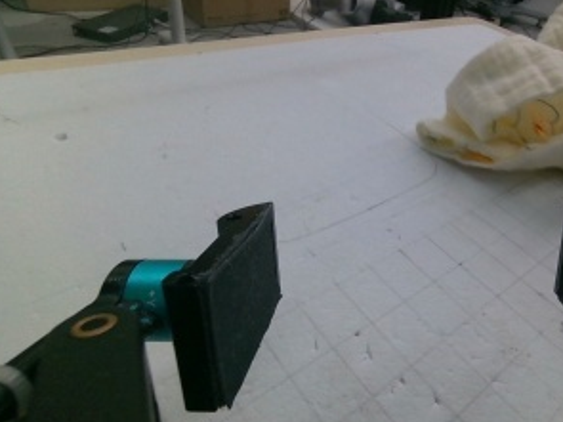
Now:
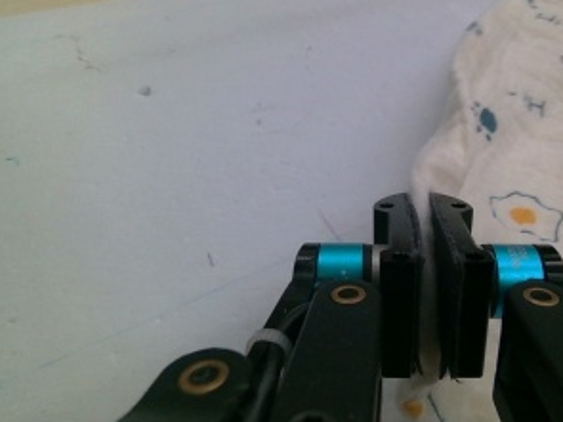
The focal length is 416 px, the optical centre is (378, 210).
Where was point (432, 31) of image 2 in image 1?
[306, 97]
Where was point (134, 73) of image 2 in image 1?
[51, 124]
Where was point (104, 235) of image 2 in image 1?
[25, 235]
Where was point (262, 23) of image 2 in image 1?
[167, 91]
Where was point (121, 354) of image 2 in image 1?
[43, 313]
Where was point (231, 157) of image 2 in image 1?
[141, 179]
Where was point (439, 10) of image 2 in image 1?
[313, 83]
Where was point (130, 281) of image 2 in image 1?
[51, 264]
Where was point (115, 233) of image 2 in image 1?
[36, 233]
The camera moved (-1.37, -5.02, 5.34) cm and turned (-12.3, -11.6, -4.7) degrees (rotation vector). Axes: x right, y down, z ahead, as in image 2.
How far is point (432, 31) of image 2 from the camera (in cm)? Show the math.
In image 1: (306, 97)
Lens distortion: small
Corrected for the turn = (306, 97) rotated by (12.3, 11.6, 4.7) degrees = (403, -7)
Parallax in y = -7 − 31 = -38 px
Pixels from centre = -7 − 210 = -217 px
Depth = (focal length × move down − pixels from centre × move ahead) ÷ parallax = (416 × (-5.02) − (-217) × 5.34) ÷ (-38) = (-2088.32 − (-1158.78)) ÷ (-38) = -929.54 ÷ (-38) = 24.5 cm
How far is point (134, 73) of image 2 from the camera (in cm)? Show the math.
In image 1: (51, 124)
Lens distortion: small
Corrected for the turn = (51, 124) rotated by (12.3, 11.6, 4.7) degrees = (164, 20)
Parallax in y = 20 − 73 = -53 px
Pixels from centre = 20 − 210 = -190 px
Depth = (focal length × move down − pixels from centre × move ahead) ÷ parallax = (416 × (-5.02) − (-190) × 5.34) ÷ (-53) = (-2088.32 − (-1014.6)) ÷ (-53) = -1073.72 ÷ (-53) = 20.3 cm
